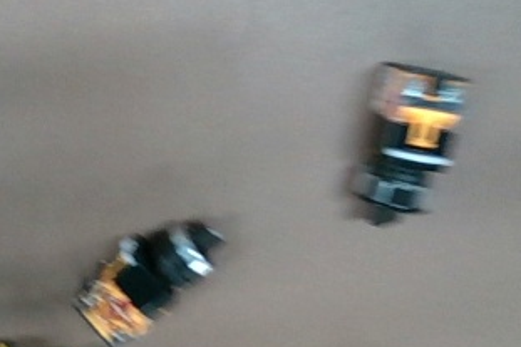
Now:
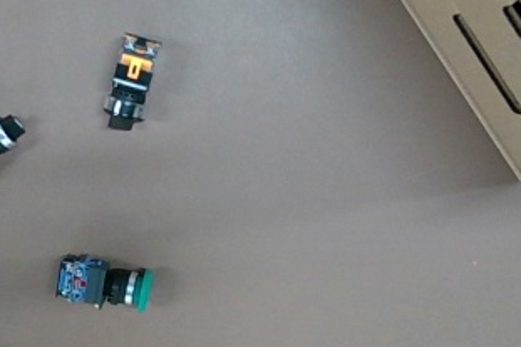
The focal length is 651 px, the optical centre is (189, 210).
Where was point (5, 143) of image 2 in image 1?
[198, 268]
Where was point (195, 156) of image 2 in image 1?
[494, 245]
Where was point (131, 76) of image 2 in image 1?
[415, 142]
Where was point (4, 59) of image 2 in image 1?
[176, 127]
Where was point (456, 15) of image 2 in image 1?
out of view
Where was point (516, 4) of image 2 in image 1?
out of view
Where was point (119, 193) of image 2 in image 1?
[373, 313]
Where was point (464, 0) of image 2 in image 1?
out of view
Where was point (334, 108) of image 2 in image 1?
out of view
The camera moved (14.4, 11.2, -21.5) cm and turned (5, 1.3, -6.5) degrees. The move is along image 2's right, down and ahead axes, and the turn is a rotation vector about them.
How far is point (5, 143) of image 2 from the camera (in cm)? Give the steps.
Match in image 1: (198, 268)
Lens distortion: small
Corrected for the turn = (198, 268) rotated by (-5, -1.3, 6.5) degrees = (173, 326)
Parallax in y = 326 - 143 = 183 px
Pixels from centre = 326 - 210 = 116 px
Depth = (focal length * move down - pixels from centre * move ahead) / parallax = (651 * 11.2 - 116 * (-21.5)) / 183 = (7291.2 - (-2494)) / 183 = 9785.2 / 183 = 53.5 cm
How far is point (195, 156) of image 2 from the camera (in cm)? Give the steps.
Match in image 1: (494, 245)
Lens distortion: small
Corrected for the turn = (494, 245) rotated by (-5, -1.3, 6.5) degrees = (470, 335)
Parallax in x = 470 - 195 = 275 px
Pixels from centre = 470 - 189 = 281 px
Depth = (focal length * move right - pixels from centre * move ahead) / parallax = (651 * 14.4 - 281 * (-21.5)) / 275 = (9374.4 - (-6041.5)) / 275 = 15415.9 / 275 = 56.1 cm
